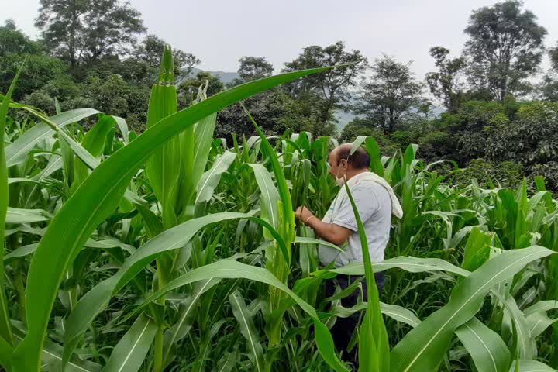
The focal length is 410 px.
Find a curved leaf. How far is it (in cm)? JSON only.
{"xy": [42, 133], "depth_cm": 146.6}
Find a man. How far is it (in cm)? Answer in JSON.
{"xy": [346, 229], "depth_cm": 249.1}
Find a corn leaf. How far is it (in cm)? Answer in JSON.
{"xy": [133, 268], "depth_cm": 107.6}
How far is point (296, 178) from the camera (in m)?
2.529
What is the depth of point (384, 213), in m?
2.564
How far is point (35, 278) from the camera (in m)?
0.929
